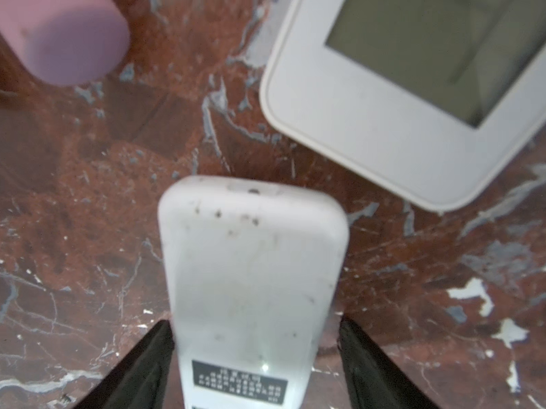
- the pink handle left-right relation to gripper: left
